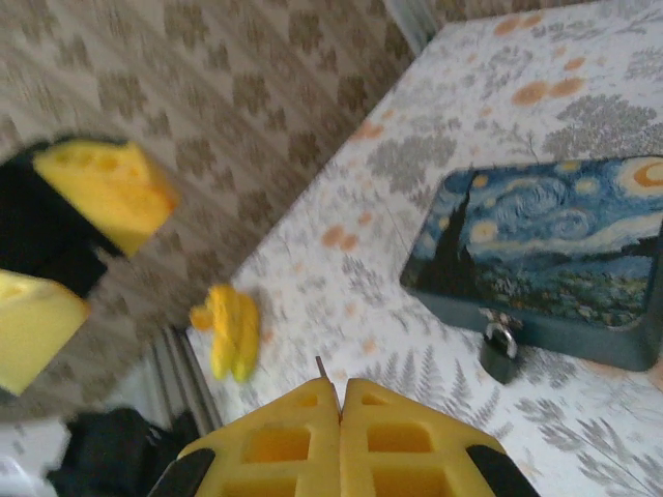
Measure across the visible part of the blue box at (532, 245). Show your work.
Physical size ≈ 14.4 cm
Endpoints: (527, 165), (540, 347)
Size in the image = √((540 − 527)² + (347 − 165)²) = 182 px
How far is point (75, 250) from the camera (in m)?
0.196
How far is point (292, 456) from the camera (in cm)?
7.3
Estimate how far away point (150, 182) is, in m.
0.157
